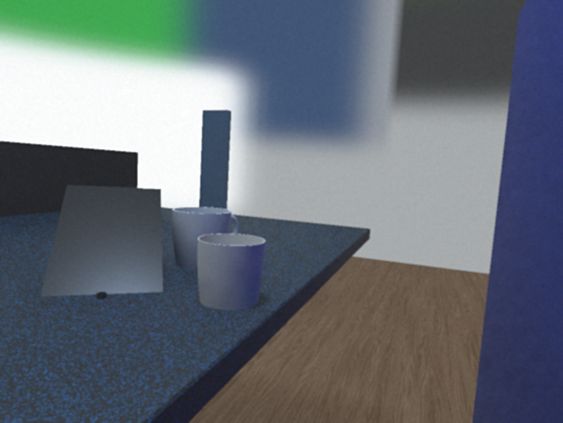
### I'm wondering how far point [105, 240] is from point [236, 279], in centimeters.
Approximately 20.0cm

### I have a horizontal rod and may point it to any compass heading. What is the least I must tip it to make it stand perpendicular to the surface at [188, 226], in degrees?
Approximately 3°

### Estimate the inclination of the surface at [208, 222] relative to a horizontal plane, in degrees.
Approximately 88°

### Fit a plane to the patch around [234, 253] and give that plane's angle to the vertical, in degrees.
Approximately 1°

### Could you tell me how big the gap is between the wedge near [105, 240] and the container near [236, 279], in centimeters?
Approximately 4.8cm

